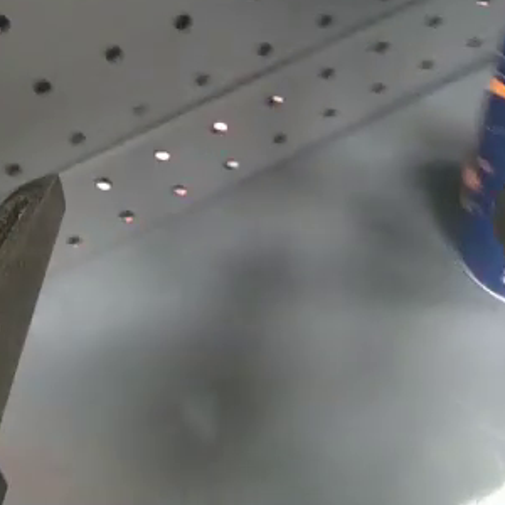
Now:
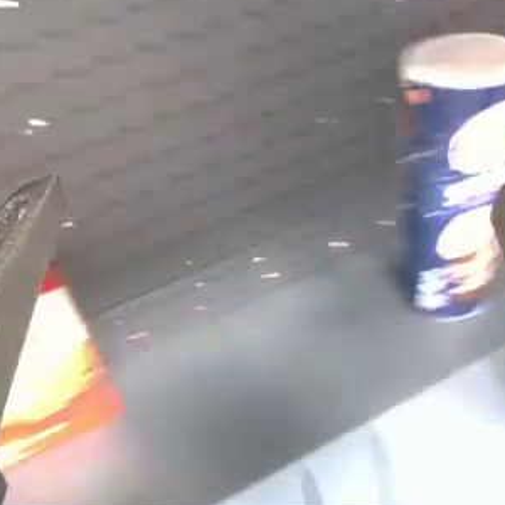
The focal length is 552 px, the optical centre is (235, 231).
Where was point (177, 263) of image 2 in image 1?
[62, 120]
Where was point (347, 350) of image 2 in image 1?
[443, 305]
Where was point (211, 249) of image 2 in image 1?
[141, 84]
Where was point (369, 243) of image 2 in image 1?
[489, 48]
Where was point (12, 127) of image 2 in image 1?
out of view
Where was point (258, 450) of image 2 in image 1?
out of view
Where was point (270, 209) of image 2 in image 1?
out of view
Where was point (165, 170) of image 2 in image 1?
out of view
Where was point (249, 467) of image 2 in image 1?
out of view
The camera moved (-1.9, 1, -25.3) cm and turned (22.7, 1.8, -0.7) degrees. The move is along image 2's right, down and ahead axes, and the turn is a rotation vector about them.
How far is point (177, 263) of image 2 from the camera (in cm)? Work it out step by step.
Same point in image 1: (62, 120)
Lens distortion: small
With the camera's turn undone = (62, 120) rotated by (-22.7, -1.8, 0.7) degrees = (43, 339)
Disparity in x = 43 - 177 = -134 px
Pixels from centre = 43 - 235 = -192 px
Depth = (focal length * move right - pixels from centre * move ahead) / disparity = (552 * (-1.9) - (-192) * (-25.3)) / (-134) = (-1048.8 - 4857.6) / (-134) = -5906.4 / (-134) = 44.1 cm
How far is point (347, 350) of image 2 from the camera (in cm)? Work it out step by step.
Same point in image 1: (443, 305)
Lens distortion: small
With the camera's turn undone = (443, 305) rotated by (-22.7, -1.8, 0.7) degrees = (450, 554)
Disparity in y = 554 - 350 = 204 px
Pixels from centre = 554 - 231 = 323 px
Depth = (focal length * move down - pixels from centre * move ahead) / disparity = (552 * 1 - 323 * (-25.3)) / 204 = (552 - (-8171.9)) / 204 = 8723.9 / 204 = 42.8 cm
